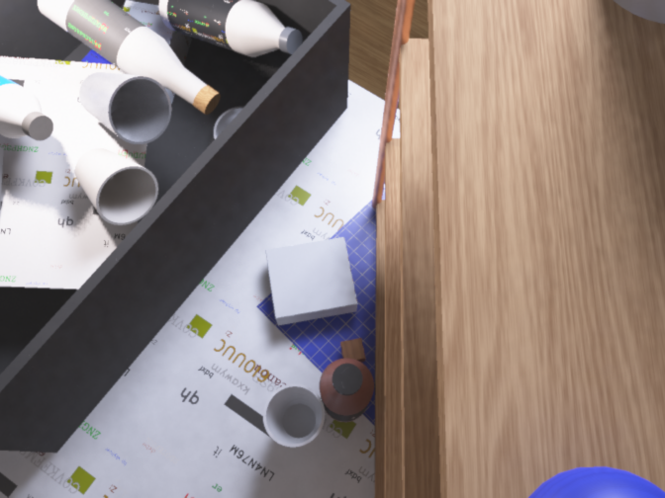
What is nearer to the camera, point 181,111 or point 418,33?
point 181,111

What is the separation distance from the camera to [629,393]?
26.2 centimetres

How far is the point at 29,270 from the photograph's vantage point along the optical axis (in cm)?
73.8

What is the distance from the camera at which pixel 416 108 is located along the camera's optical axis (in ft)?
1.660

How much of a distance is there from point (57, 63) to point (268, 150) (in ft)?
0.989

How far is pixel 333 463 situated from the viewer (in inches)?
29.77

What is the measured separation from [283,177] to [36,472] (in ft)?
1.568

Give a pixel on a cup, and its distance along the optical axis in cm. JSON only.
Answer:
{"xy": [294, 415], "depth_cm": 77.2}

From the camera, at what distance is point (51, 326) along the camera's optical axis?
23.30 inches

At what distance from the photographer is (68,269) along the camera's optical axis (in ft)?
2.432

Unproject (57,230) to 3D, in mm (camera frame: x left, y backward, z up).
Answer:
(326, -753, 22)

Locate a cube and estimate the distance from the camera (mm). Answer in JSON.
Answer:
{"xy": [353, 350], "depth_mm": 773}

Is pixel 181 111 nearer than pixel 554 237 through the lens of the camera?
No

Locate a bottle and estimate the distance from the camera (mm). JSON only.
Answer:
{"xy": [345, 389], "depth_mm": 600}

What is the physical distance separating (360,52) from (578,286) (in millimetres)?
1194

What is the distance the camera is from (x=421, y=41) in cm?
52.7

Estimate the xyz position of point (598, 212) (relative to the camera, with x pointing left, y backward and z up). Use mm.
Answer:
(-127, -290, 17)

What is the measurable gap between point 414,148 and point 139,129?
1.323 ft

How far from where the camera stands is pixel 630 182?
0.295m
